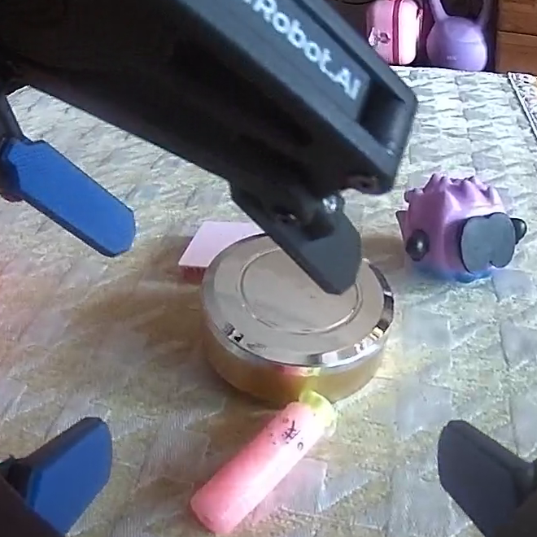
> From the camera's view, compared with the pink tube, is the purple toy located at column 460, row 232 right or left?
Right
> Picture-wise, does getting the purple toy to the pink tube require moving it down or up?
Down
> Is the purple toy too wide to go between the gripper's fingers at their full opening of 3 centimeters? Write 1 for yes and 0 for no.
1
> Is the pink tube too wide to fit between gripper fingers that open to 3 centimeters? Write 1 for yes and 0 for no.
0
